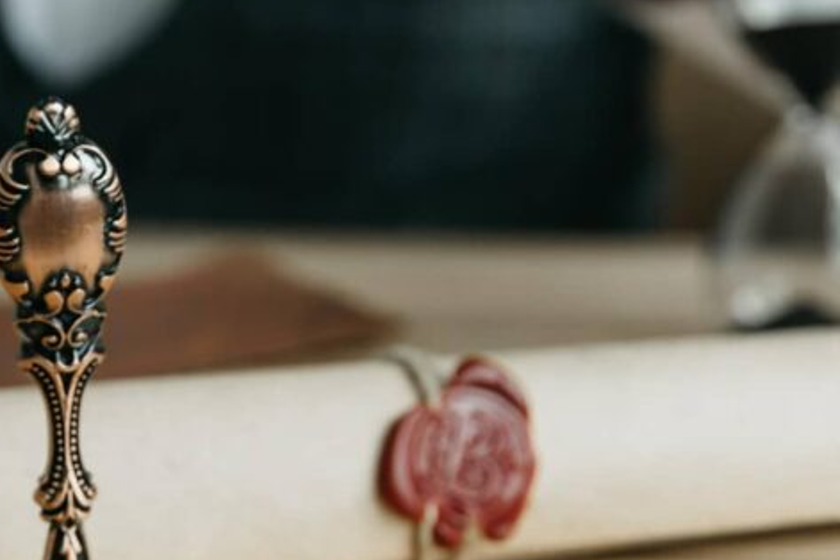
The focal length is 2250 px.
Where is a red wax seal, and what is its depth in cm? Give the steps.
Location: (462, 457)
Endpoints: (434, 541), (498, 366)
Span in pixels = sqrt((498 - 434)^2 + (541 - 366)^2) = 186 px
Actual span ≈ 3.2 cm
Depth = focal length * actual span / span in pixels = 2250 * 3.2 / 186 = 38.7 cm
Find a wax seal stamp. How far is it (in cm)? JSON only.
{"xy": [59, 355], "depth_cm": 33.7}
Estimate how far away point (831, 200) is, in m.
0.58
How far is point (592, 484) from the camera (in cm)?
39.4
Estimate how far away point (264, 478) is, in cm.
37.8
